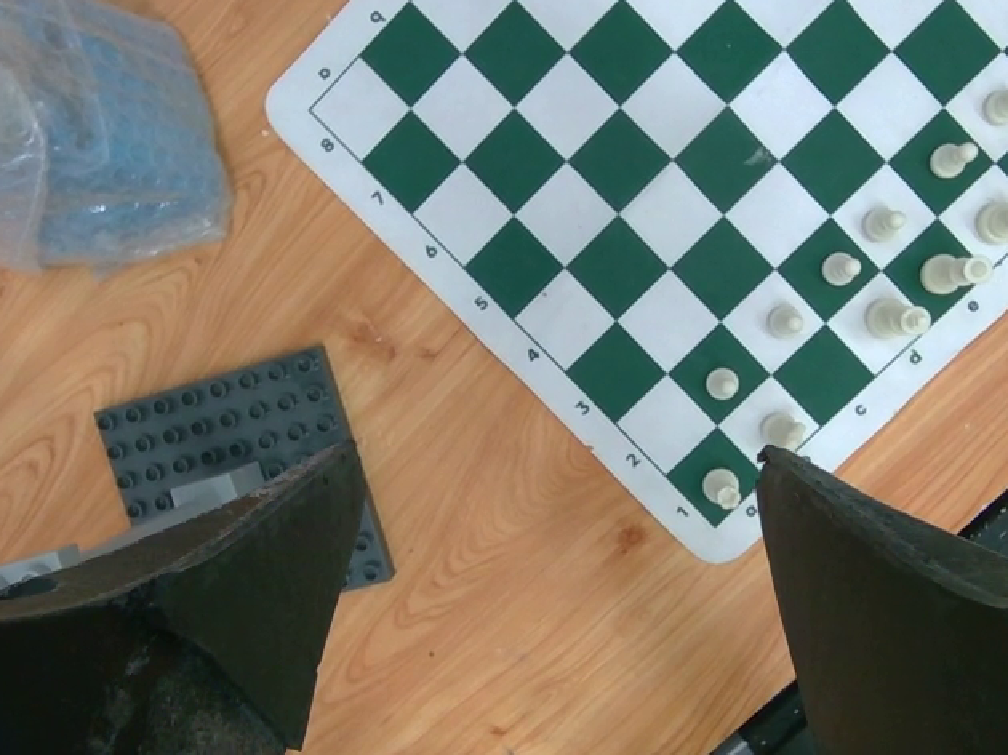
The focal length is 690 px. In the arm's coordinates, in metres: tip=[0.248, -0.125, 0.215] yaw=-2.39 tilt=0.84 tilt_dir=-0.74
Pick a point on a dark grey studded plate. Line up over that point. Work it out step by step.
Dark grey studded plate: at (258, 415)
Going straight down, the gripper lands at: (594, 389)
Offset right in the image: about -0.172 m
Offset up in the image: about -0.016 m
Image right, in the arm's axes = (cos(yaw), sin(yaw)) = (cos(-2.39), sin(-2.39)) = (-0.731, -0.683)
Image up, in the arm's axes = (-sin(yaw), cos(yaw)) = (0.683, -0.731)
Move = offset right * image right + offset up * image up = -0.172 * (-0.731, -0.683) + (-0.016) * (0.683, -0.731) = (0.115, 0.129) m
New position = tip + move = (0.248, -0.125) + (0.115, 0.129) = (0.363, 0.004) m
Distance to move = sqrt(0.115^2 + 0.129^2) = 0.173 m
Already lined up (within 0.02 m)? 0.173 >= 0.02, so no
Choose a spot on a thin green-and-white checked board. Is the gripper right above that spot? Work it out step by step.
Thin green-and-white checked board: at (616, 151)
Going straight down, the gripper lands at: (594, 389)
Offset right in the image: about 0.009 m
Offset up in the image: about 0.118 m
Image right, in the arm's axes = (cos(yaw), sin(yaw)) = (cos(-2.39), sin(-2.39)) = (-0.731, -0.683)
Image up, in the arm's axes = (-sin(yaw), cos(yaw)) = (0.683, -0.731)
Move = offset right * image right + offset up * image up = 0.009 * (-0.731, -0.683) + 0.118 * (0.683, -0.731) = (0.074, -0.092) m
New position = tip + move = (0.248, -0.125) + (0.074, -0.092) = (0.322, -0.217) m
Distance to move = sqrt(0.074^2 + (-0.092)^2) = 0.118 m
Lined up (within 0.02 m)? 0.118 >= 0.02, so no
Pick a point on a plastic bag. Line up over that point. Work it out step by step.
Plastic bag: at (47, 155)
Going straight down, the gripper lands at: (594, 389)
Offset right in the image: about -0.206 m
Offset up in the image: about 0.093 m
Image right, in the arm's axes = (cos(yaw), sin(yaw)) = (cos(-2.39), sin(-2.39)) = (-0.731, -0.683)
Image up, in the arm's axes = (-sin(yaw), cos(yaw)) = (0.683, -0.731)
Move = offset right * image right + offset up * image up = -0.206 * (-0.731, -0.683) + 0.093 * (0.683, -0.731) = (0.214, 0.073) m
New position = tip + move = (0.248, -0.125) + (0.214, 0.073) = (0.462, -0.052) m
Distance to move = sqrt(0.214^2 + 0.073^2) = 0.226 m
Already lined up (within 0.02 m)? 0.226 >= 0.02, so no
